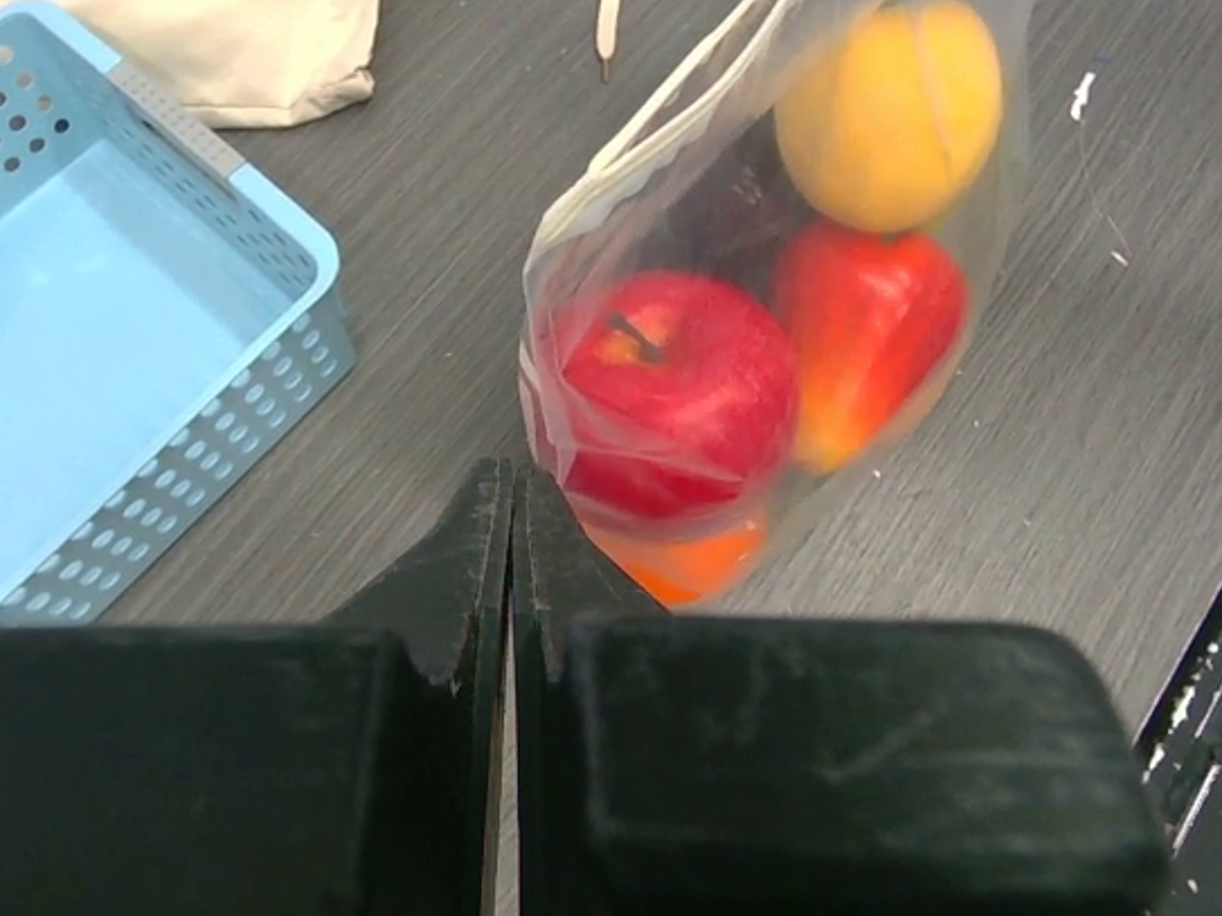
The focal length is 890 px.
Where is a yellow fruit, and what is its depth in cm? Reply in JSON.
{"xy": [887, 127], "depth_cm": 22.1}
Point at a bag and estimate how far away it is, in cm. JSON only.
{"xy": [757, 284], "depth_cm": 24.3}
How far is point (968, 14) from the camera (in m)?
0.22
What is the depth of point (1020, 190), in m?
0.41
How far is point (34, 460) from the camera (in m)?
0.38
